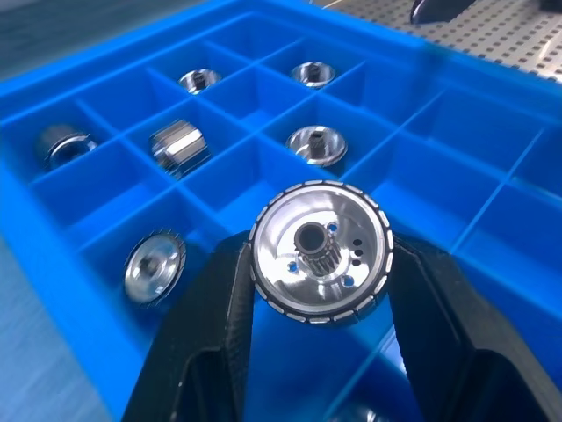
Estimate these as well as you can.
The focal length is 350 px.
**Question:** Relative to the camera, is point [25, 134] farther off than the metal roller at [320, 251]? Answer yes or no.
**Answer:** Yes

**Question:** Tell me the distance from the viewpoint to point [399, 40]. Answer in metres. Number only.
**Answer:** 0.209

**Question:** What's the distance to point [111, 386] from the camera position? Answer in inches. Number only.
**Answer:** 3.9

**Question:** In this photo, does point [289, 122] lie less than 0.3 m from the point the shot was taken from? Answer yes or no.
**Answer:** Yes

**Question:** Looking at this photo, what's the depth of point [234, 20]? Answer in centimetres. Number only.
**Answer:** 26.2

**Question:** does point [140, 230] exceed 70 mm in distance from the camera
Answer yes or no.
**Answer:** Yes

